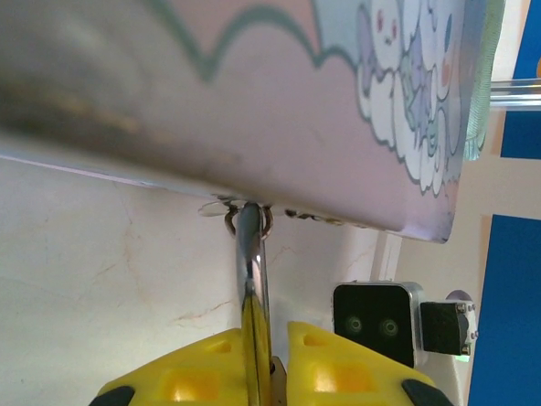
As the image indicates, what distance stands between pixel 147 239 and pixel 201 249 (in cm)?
2.9

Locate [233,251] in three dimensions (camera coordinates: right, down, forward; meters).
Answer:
(-0.016, 0.022, 0.159)

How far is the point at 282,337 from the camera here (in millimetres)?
217

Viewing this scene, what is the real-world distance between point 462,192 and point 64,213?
0.701 metres

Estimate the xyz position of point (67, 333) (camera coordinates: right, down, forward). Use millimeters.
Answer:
(-54, 35, 93)

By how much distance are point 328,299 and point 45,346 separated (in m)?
0.229

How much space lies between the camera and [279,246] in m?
0.198

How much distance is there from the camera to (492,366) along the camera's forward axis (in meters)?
0.546

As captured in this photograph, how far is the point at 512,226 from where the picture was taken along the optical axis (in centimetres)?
60.9

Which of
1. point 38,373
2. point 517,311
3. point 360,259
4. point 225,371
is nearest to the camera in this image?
point 225,371

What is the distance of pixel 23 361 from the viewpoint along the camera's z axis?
0.275ft

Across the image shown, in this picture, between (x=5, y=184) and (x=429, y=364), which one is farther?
(x=429, y=364)

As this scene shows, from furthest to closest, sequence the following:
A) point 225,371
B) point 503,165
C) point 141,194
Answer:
point 503,165 > point 141,194 > point 225,371

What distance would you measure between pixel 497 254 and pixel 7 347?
0.683 m

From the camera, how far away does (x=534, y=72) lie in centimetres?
63.7

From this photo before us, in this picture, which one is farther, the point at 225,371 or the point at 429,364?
the point at 429,364

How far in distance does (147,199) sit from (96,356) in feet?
0.158

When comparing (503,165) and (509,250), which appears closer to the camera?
(509,250)

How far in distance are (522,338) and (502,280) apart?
0.295 feet

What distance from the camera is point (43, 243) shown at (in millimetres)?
85

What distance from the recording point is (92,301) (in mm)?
99

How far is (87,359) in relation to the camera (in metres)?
0.100

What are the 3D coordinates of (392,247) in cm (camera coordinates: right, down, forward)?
(17.6, 6.4, 52.1)
